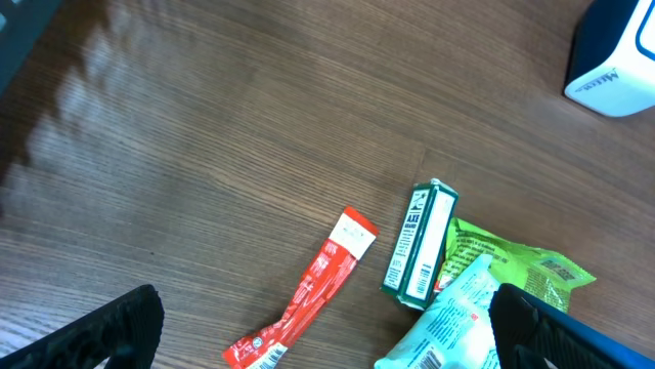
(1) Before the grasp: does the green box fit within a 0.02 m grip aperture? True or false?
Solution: False.
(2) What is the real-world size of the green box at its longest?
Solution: Approximately 0.097 m.
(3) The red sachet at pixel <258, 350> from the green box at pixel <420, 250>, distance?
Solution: About 0.139 m, straight-line.
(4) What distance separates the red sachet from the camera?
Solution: About 0.237 m.
